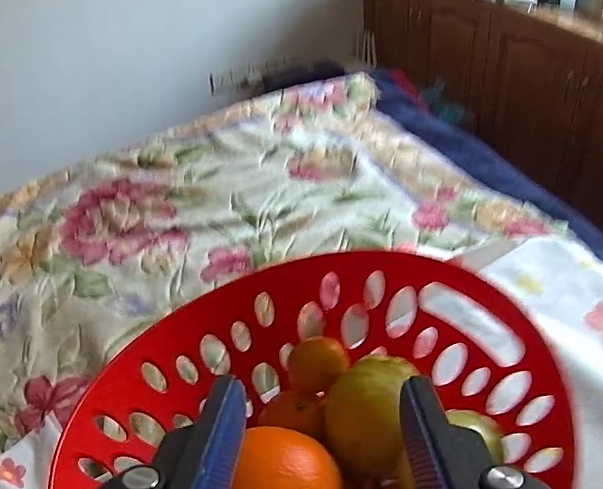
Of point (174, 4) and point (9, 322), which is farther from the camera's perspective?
point (174, 4)

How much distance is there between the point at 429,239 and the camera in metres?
0.81

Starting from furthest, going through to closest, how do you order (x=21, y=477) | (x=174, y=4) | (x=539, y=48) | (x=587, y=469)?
(x=174, y=4) > (x=539, y=48) > (x=21, y=477) > (x=587, y=469)

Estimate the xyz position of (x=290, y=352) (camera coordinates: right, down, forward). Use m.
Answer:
(-0.007, 0.063, 0.270)

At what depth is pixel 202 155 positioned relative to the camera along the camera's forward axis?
3.523 feet

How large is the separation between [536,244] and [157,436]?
0.36 meters

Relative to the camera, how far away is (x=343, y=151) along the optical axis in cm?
104.6

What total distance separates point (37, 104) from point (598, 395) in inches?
74.54

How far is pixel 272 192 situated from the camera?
95.6 cm

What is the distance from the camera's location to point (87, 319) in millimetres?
718

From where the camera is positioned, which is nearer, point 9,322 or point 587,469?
point 587,469

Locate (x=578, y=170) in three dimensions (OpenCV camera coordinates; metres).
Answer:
(0.871, -0.246, 1.289)

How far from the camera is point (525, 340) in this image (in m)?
0.21

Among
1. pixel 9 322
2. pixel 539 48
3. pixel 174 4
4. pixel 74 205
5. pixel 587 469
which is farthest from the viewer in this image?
pixel 174 4

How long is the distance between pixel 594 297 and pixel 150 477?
390mm

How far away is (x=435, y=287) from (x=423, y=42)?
1.72 m

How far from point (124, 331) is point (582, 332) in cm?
62.5

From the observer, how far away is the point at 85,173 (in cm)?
105.4

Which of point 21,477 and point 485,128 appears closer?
point 21,477

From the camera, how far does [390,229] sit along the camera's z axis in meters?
0.83

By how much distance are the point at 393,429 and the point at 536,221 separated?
738mm

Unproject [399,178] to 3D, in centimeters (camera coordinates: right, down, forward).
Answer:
(20.3, -14.0, 96.1)

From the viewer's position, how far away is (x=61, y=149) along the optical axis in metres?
1.71
